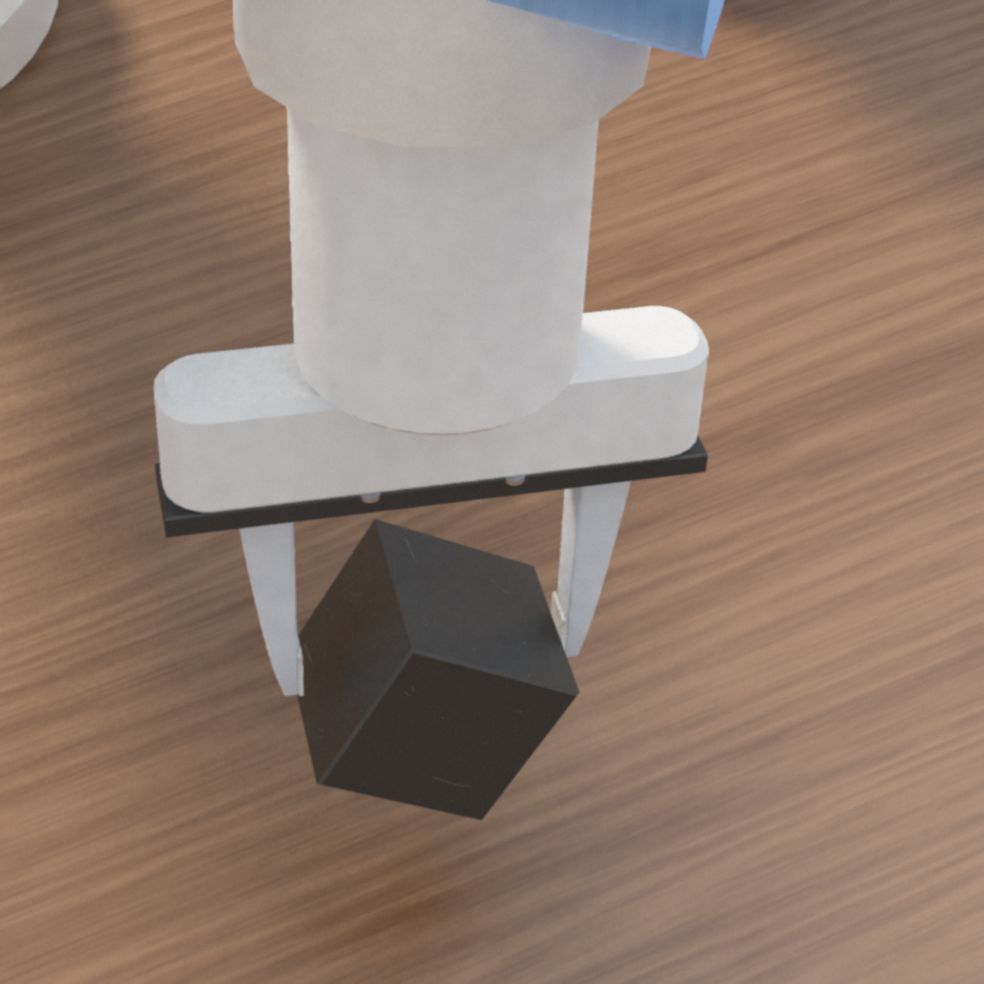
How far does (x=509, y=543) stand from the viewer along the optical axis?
660 millimetres

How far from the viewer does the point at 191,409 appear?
44.2cm

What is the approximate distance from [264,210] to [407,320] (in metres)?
0.317

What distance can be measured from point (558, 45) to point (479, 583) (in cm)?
18.3

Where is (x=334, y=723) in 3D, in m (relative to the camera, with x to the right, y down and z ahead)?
(-0.039, 0.057, 0.508)

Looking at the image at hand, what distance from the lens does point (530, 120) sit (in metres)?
0.379

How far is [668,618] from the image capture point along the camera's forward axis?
25.55 inches

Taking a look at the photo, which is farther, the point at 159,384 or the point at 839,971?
the point at 839,971

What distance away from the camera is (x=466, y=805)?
20.64 inches

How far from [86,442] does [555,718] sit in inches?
9.08

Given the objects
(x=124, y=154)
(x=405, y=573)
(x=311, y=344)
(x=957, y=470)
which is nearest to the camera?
(x=311, y=344)

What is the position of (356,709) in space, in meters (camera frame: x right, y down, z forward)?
(-0.033, 0.053, 0.500)

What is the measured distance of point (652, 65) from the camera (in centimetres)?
75.9

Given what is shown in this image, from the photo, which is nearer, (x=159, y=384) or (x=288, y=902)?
(x=159, y=384)

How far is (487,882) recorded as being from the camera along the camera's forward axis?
60.5cm

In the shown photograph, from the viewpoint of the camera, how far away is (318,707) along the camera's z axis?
0.518 metres

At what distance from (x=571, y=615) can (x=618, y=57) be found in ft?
0.564
